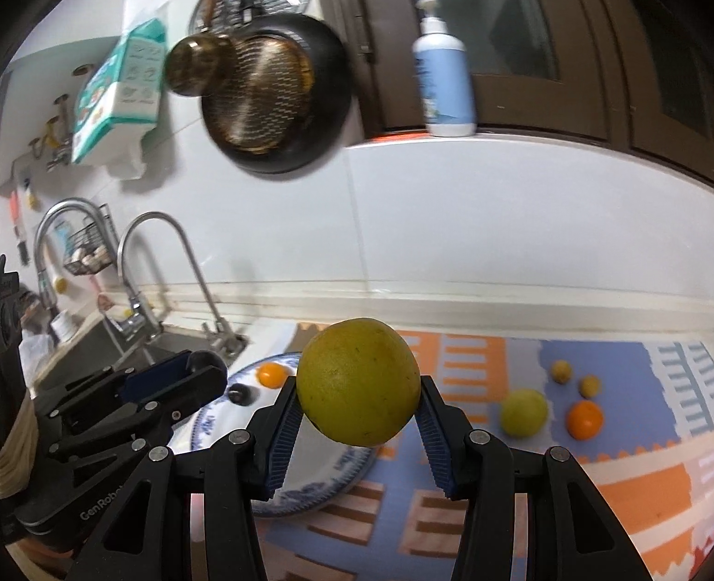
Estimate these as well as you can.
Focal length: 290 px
[request] Who's closer to the camera, the spot at pixel column 464, row 453 or the spot at pixel column 353, row 334?
[reply] The spot at pixel column 464, row 453
[request] distance from camera to the large yellow-green citrus near column 359, row 381?
[reply] ~9.1 cm
[request] distance the large yellow-green citrus near column 359, row 381 and the spot at pixel column 460, row 442
[reply] ~3.9 cm
[request] Checking: how far is the spot at pixel column 156, row 126 from my camera right now?
[reply] ~34.5 cm
[request] Need the closer of the spot at pixel column 150, row 331 and the spot at pixel column 421, row 313 to the camera.
[reply] The spot at pixel column 421, row 313
[request] Check if the spot at pixel column 460, row 442 is closer to camera than the spot at pixel column 486, row 90. Return a boolean.
[reply] True
[request] I want to know how far the spot at pixel column 150, row 331 is from the spot at pixel column 421, row 313.
[reply] ~56.2 cm
[request] Find the real distance, not the image one, between the spot at pixel column 486, row 90 and the spot at pixel column 353, row 334.
[reply] ~36.4 cm
